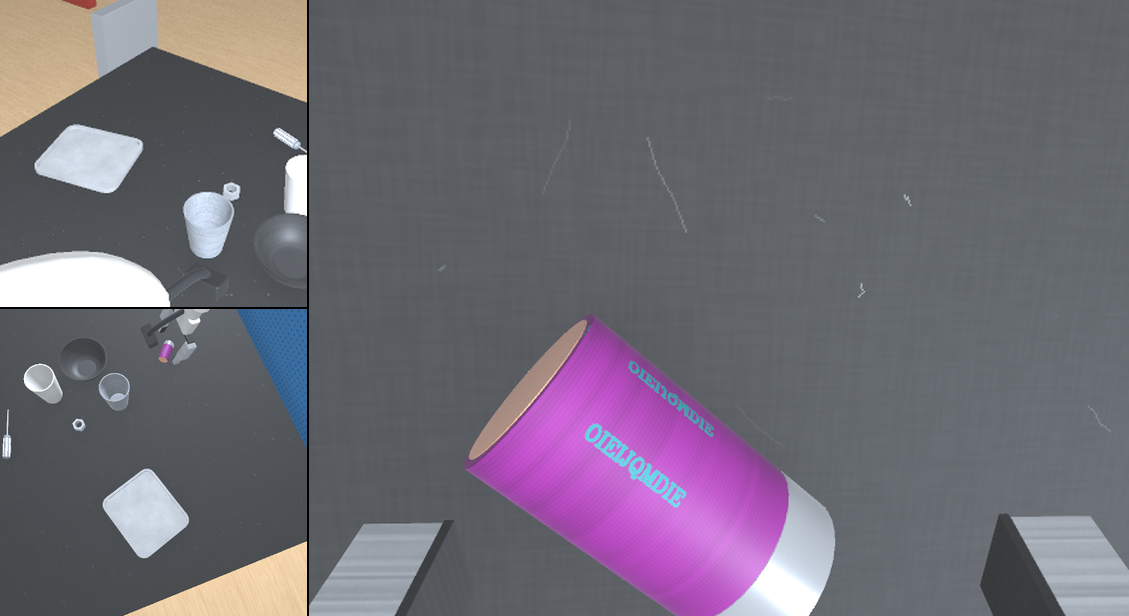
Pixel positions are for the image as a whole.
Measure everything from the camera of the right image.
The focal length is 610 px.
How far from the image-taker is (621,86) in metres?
0.113

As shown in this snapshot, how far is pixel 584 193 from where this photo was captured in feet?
0.381

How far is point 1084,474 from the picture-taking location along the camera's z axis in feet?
0.494

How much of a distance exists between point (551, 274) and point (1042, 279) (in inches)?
4.21

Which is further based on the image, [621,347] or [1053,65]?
[1053,65]

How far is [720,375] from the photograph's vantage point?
129 millimetres

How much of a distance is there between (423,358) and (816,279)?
3.13 inches

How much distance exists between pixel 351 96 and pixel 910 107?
10.4cm

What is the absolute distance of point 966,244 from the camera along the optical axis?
5.19 inches

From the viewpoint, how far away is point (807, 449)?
136 mm

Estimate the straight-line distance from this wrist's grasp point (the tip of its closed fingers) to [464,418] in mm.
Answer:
58

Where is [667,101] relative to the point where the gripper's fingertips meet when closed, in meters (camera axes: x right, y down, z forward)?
(-0.011, -0.083, 0.004)

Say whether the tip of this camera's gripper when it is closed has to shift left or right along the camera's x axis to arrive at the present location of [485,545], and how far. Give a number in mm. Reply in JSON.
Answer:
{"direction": "left", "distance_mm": 50}

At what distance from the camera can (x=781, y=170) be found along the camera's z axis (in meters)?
0.122

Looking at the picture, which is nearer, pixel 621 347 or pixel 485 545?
pixel 621 347

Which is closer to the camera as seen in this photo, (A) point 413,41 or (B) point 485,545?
(A) point 413,41

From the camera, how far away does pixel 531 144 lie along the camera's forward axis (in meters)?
0.113

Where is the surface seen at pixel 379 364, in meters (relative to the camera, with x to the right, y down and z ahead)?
(-0.065, 0.011, 0.116)

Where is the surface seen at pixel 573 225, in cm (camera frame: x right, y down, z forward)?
(-2.8, -1.6, 11.7)

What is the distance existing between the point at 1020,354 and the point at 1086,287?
0.021 meters

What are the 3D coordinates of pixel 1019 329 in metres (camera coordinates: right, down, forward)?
(0.068, 0.005, 0.139)

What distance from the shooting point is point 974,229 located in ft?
0.431

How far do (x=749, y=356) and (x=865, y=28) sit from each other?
0.069 m

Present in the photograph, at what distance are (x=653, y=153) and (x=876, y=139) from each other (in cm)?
4.5
